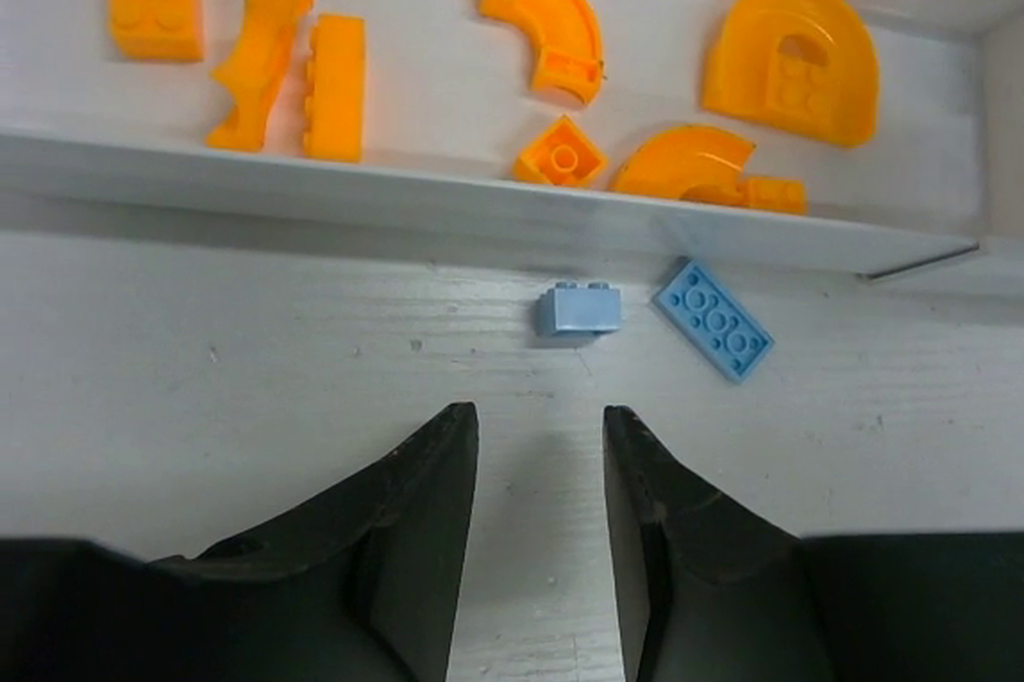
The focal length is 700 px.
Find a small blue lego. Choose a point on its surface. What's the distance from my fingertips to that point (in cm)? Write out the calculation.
Where the fingertips would meet: pixel (548, 420), depth ~ 14.9 cm
Small blue lego: pixel (697, 302), depth ~ 18.2 cm
Forward = object depth - fingertip depth = 18.2 - 14.9 = 3.3 cm
Right of the fingertips ~ 3.8 cm
Down from the fingertips ~ -2.7 cm
Straight-line distance = sqrt(forward**2 + right**2 + down**2) = sqrt(3.3**2 + 3.8**2 + (-2.7)**2) = 5.7 cm
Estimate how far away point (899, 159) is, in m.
0.20
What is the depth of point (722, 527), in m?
0.08
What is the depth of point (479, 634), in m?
0.16
